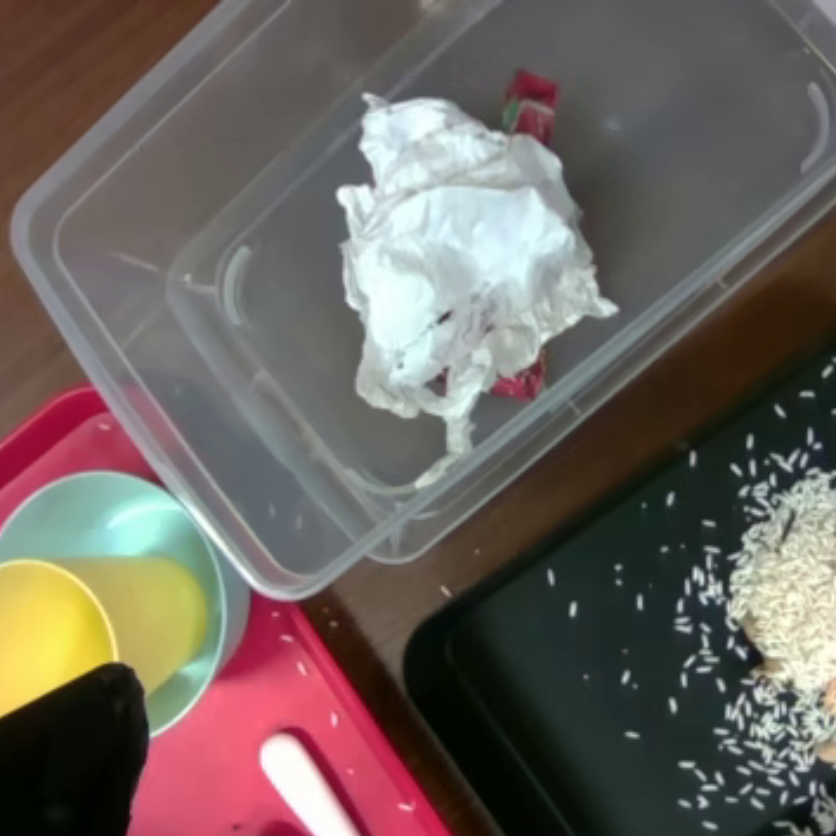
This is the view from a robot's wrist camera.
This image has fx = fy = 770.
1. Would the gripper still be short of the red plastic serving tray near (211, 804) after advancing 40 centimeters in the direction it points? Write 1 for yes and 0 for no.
0
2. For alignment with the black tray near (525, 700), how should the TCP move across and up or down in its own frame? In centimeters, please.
0.6 to the right, then 19.0 down
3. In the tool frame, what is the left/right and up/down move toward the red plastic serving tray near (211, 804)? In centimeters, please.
14.7 to the left, then 25.2 down
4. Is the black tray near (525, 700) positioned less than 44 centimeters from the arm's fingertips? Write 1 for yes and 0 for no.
1
